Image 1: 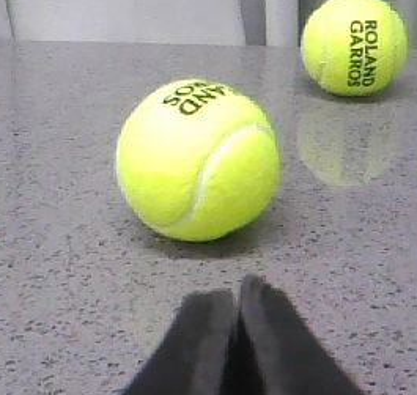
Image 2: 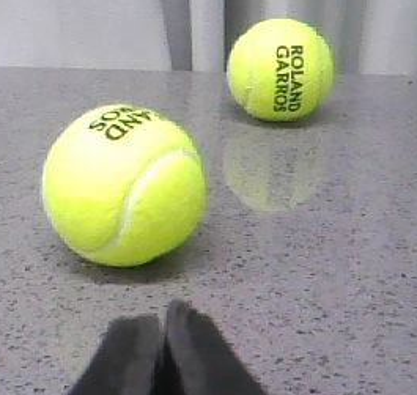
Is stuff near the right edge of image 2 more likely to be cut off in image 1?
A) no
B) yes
B) yes
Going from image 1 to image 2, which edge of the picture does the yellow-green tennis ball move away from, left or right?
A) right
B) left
A) right
